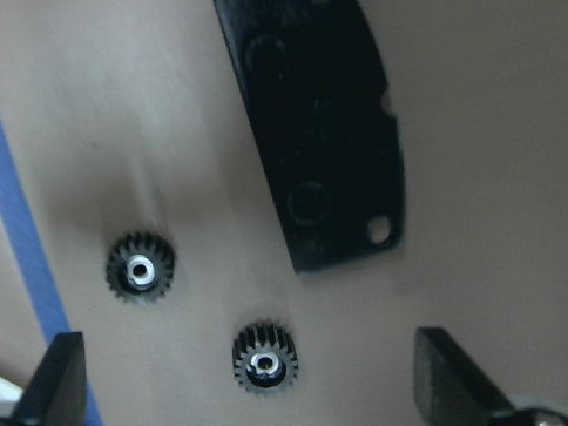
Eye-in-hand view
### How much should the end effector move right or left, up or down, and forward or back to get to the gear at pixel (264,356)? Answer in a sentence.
My fingers reach the gear at pixel (264,356) once I move 0.008 meters to the right, 0.015 meters down and 0.021 meters forward.

